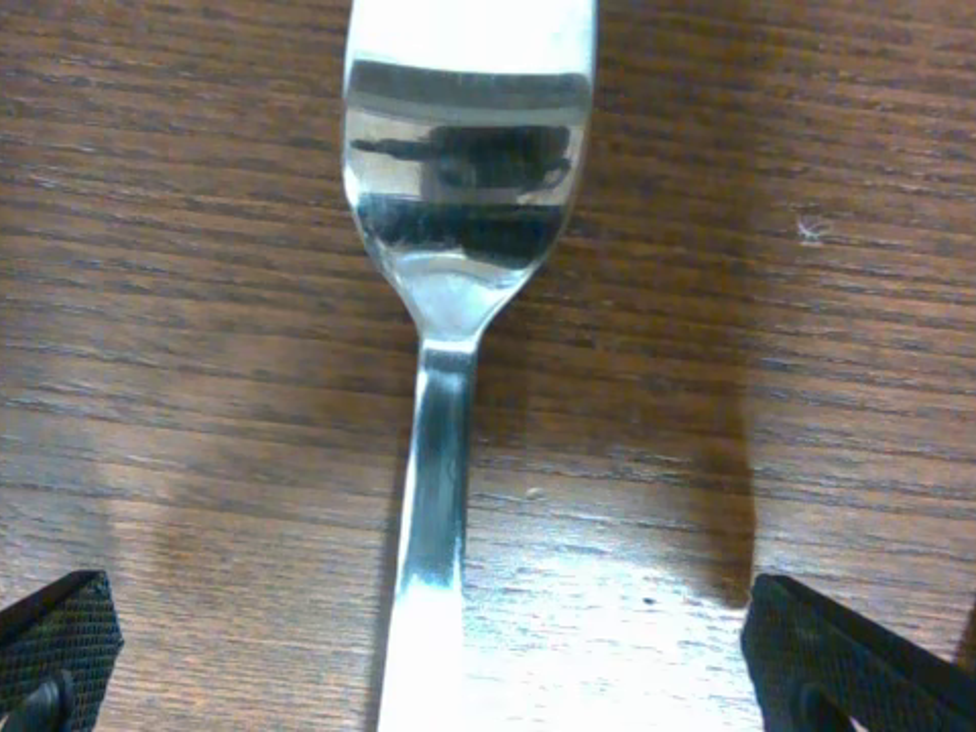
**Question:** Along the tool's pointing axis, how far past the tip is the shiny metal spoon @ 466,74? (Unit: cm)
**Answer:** 0.9 centimetres.

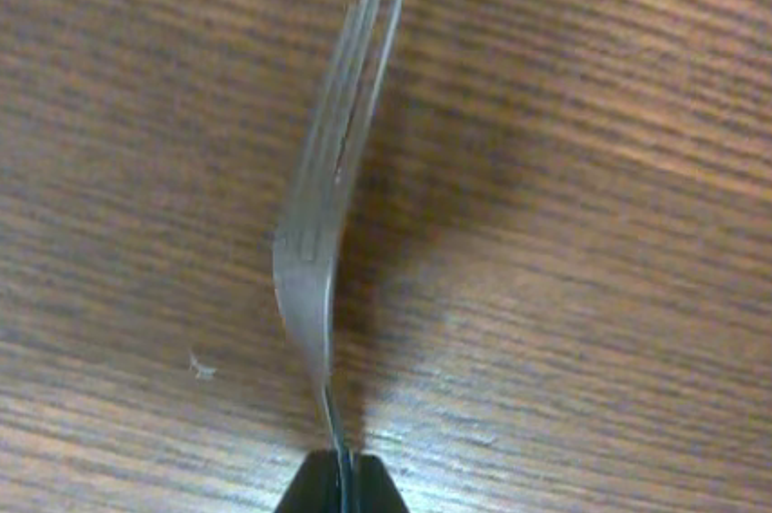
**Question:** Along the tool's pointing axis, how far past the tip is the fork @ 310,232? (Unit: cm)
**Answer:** 1.8 centimetres.

